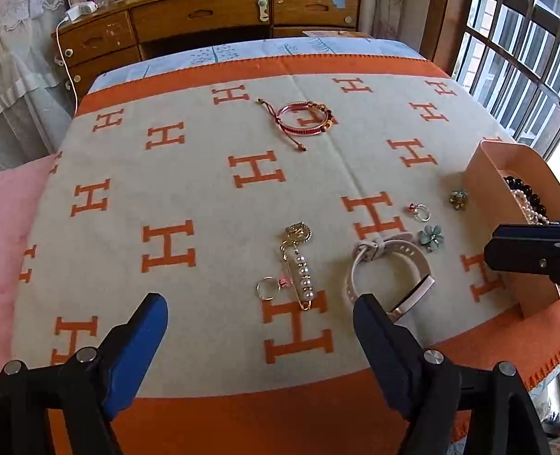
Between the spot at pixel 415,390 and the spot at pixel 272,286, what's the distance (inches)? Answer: Close to 5.6 in.
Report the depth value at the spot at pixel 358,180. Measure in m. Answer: Its depth is about 0.257 m.
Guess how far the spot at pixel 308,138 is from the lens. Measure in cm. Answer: Looks like 28.8 cm.
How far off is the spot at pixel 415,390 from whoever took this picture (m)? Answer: Maybe 0.064 m.
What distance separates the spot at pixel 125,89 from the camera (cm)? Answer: It's 37.0 cm away.
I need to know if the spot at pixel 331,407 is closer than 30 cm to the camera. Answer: Yes
